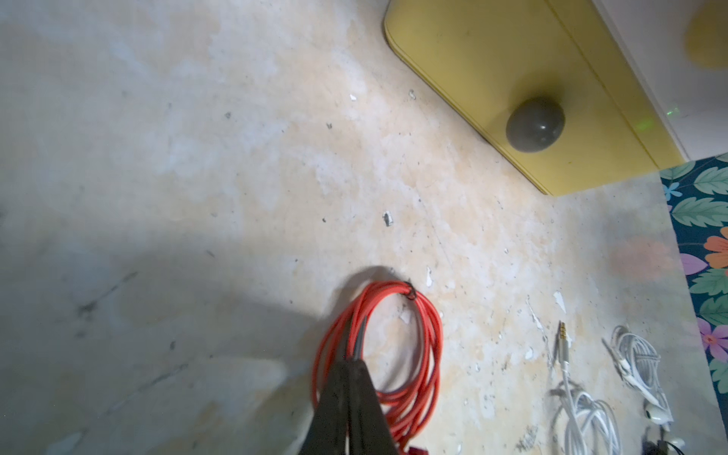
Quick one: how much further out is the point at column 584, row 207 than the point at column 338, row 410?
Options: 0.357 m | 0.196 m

0.196 m

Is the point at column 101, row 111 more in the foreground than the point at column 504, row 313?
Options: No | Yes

Yes

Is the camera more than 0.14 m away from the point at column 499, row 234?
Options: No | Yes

Yes

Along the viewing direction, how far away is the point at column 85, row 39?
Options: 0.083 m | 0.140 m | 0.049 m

0.083 m

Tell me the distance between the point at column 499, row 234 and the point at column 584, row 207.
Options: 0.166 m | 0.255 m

0.166 m

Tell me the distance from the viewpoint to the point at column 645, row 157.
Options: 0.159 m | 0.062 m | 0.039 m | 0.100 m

0.159 m

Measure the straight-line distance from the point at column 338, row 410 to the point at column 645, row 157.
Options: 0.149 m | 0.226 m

0.226 m

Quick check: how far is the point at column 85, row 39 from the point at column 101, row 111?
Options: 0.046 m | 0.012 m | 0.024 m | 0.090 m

0.024 m

